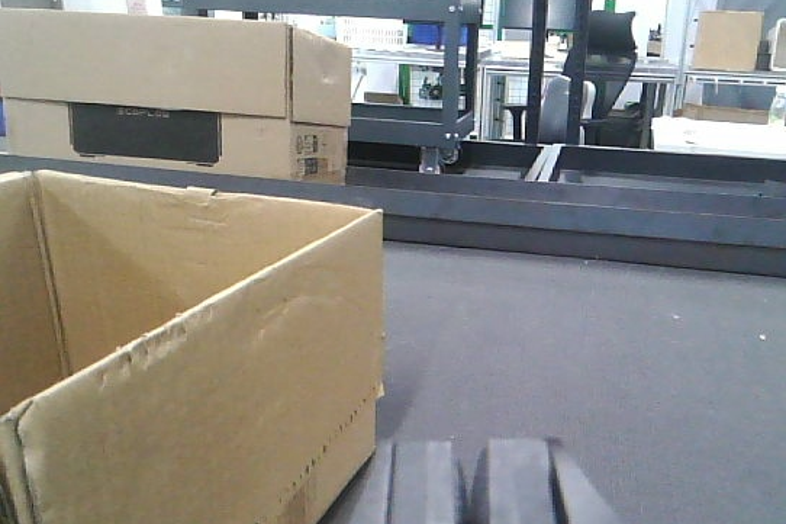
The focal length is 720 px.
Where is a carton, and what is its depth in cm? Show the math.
Position in the image: (228, 96)
Edges: (166, 167), (178, 16)
Size in pixels = sqrt((178 - 166)**2 + (167 - 16)**2) = 151 px
Physical size ~ 23.2 cm
Distance from the camera = focal length * physical size / size in pixels = 720 * 23.2 / 151 = 110.6 cm
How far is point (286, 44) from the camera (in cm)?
99.2
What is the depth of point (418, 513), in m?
0.088
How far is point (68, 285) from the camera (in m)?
0.574
